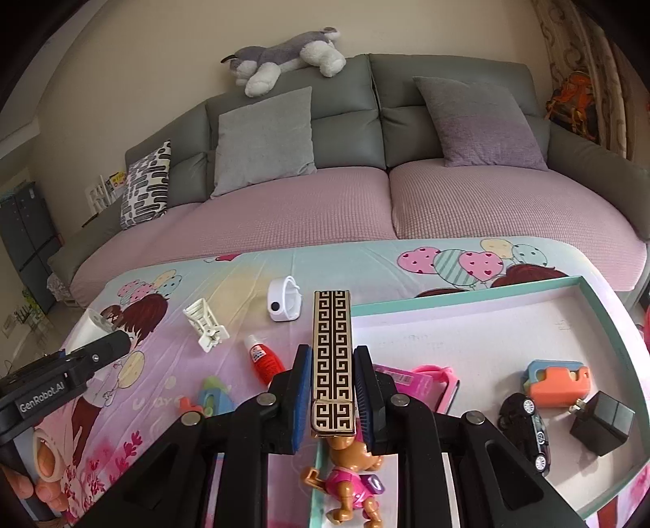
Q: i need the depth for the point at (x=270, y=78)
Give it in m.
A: 0.731 m
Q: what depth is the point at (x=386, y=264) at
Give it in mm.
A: 321 mm
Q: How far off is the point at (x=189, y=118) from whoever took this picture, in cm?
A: 90.0 cm
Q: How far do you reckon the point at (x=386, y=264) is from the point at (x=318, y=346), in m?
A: 0.225 m
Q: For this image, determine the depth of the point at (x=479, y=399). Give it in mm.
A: 160 mm
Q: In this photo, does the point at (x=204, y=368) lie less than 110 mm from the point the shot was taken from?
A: No
